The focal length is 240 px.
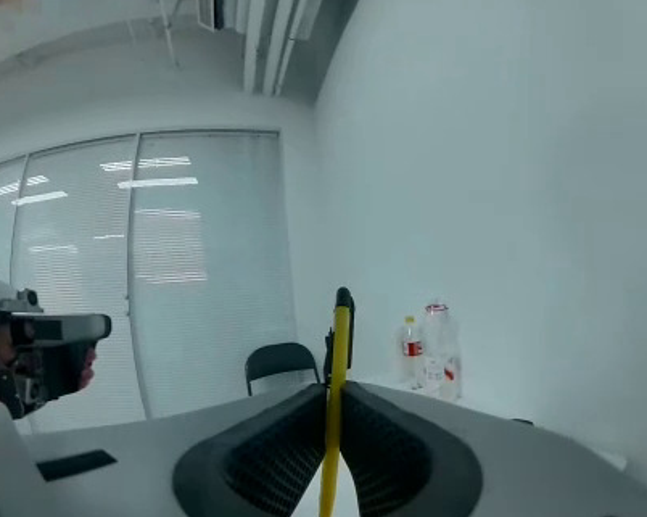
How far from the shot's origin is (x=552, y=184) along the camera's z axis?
0.336m

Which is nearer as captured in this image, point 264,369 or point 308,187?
point 264,369

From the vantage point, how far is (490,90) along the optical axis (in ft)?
1.428

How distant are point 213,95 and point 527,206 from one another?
226.4 centimetres

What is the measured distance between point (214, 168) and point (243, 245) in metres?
0.622

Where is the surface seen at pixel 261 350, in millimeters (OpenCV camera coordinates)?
(-404, 590, 1495)

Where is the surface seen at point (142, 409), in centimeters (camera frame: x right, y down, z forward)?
(-123.3, 100.3, 127.4)

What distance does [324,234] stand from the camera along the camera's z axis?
67.87 inches

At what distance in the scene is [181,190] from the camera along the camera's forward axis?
1.572 m

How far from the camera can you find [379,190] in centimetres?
98.4

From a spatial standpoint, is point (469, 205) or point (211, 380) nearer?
point (469, 205)

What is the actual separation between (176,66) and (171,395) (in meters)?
2.639

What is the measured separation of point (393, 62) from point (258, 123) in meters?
1.309

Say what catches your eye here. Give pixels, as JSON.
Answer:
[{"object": "slim yellow knife", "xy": [332, 395]}]

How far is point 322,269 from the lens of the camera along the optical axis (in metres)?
1.711

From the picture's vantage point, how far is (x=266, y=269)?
1.639m

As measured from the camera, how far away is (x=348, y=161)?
4.177 feet

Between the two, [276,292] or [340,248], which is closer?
[340,248]
